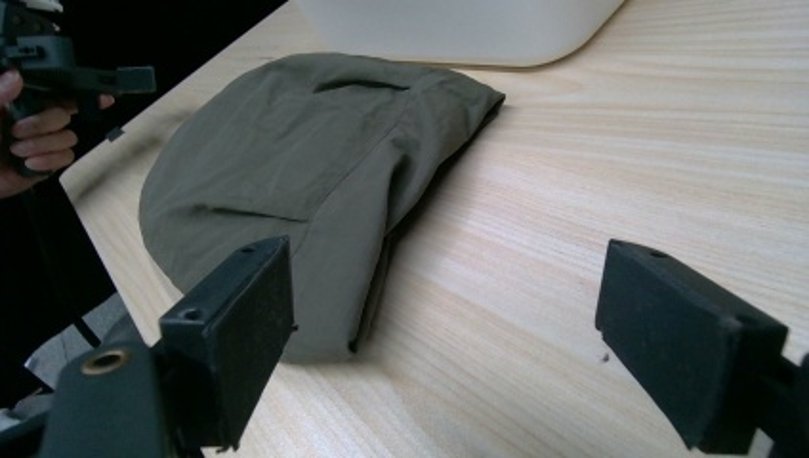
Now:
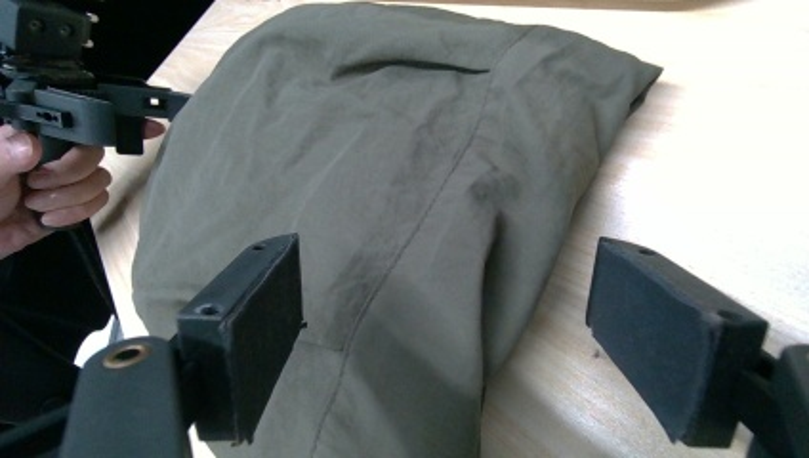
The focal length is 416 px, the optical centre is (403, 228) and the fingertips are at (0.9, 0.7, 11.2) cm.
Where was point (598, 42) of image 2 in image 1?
[472, 79]
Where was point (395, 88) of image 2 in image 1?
[354, 96]
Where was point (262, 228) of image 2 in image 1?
[256, 174]
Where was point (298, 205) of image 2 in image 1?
[284, 157]
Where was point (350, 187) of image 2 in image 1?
[320, 145]
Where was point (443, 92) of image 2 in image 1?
[383, 98]
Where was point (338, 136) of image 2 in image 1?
[315, 120]
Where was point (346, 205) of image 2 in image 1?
[317, 153]
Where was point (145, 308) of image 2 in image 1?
[154, 227]
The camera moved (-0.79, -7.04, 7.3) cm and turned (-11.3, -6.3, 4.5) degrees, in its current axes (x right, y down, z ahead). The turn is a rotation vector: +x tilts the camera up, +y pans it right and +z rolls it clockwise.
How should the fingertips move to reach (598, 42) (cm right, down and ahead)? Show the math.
Match in image 1: (472, 79)
Lens distortion: small
Corrected for the turn = (472, 79) rotated by (11.3, 6.3, -4.5) degrees = (513, -35)
Disparity in x = 513 - 598 = -85 px
Pixels from centre = 513 - 403 = 110 px
Depth = (focal length * move right - pixels from centre * move ahead) / disparity = (416 * (-0.79) - 110 * 7.3) / (-85) = (-328.64 - 803) / (-85) = -1131.64 / (-85) = 13.3 cm
Right of the camera = (x - centre x) * depth / focal length = (598 - 403) * 13.3 / 416 = 6.2 cm
Down from the camera = (y - centre y) * depth / focal length = (42 - 228) * 13.3 / 416 = -5.9 cm
From the fingertips = (right, down, depth) - fingertips = (6.2, -5.9, 13.3) - (0.9, 0.7, 11.2) = (5.3, -6.6, 2.1) cm
Between the fingers? no
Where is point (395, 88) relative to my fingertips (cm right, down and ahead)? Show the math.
Match in image 1: (354, 96)
Lens distortion: small
Corrected for the turn = (354, 96) rotated by (11.3, 6.3, -4.5) degrees = (383, 3)
Disparity in y = 3 - 88 = -85 px
Pixels from centre = 3 - 228 = -225 px
Depth = (focal length * move down - pixels from centre * move ahead) / disparity = (416 * (-7.04) - (-225) * 7.3) / (-85) = (-2928.64 - (-1642.5)) / (-85) = -1286.14 / (-85) = 15.1 cm
Right of the camera = (x - centre x) * depth / focal length = (395 - 403) * 15.1 / 416 = -0.3 cm
Down from the camera = (y - centre y) * depth / focal length = (88 - 228) * 15.1 / 416 = -5.1 cm
From the fingertips = (right, down, depth) - fingertips = (-0.3, -5.1, 15.1) - (0.9, 0.7, 11.2) = (-1.2, -5.8, 3.9) cm
Between the fingers? no
